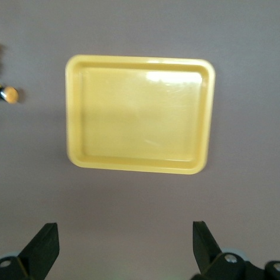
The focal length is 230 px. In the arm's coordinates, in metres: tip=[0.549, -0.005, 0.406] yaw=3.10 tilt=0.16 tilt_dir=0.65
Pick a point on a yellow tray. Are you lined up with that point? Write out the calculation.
Yellow tray: at (139, 166)
Where the gripper would land: (155, 131)
Offset right in the picture ≈ -0.037 m
Offset up in the picture ≈ -0.084 m
Picture right, in the arm's axes = (cos(yaw), sin(yaw)) = (cos(3.10), sin(3.10)) = (-0.999, 0.042)
Picture up, in the arm's axes = (-sin(yaw), cos(yaw)) = (-0.042, -0.999)
Move = offset right × picture right + offset up × picture up = -0.037 × (-0.999, 0.042) + (-0.084) × (-0.042, -0.999) = (0.040, 0.082) m
New position = tip + move = (0.549, -0.005) + (0.040, 0.082) = (0.589, 0.077) m
Distance to move = √(0.040² + 0.082²) = 0.091 m
Lined up (within 0.02 m)? 0.091 ≥ 0.02, so no
